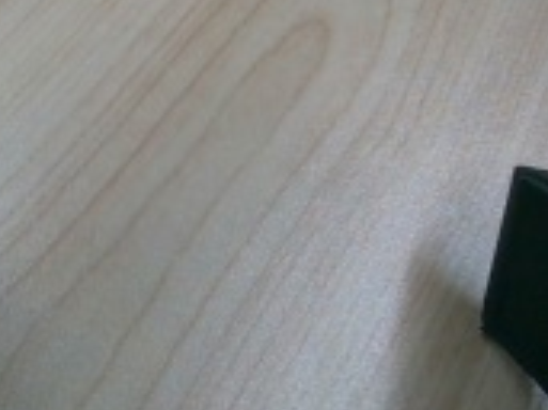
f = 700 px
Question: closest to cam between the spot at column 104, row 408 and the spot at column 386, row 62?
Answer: The spot at column 104, row 408.

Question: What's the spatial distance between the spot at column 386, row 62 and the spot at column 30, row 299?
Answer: 7.0 cm.

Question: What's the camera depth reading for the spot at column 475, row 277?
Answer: 10.9 cm.

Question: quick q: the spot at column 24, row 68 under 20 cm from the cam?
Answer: Yes.

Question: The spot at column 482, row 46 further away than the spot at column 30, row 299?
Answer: Yes.

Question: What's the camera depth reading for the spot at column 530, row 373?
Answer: 9.7 cm.

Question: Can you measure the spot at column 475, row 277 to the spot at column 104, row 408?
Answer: 5.6 cm.

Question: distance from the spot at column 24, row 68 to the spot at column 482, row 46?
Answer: 7.7 cm.

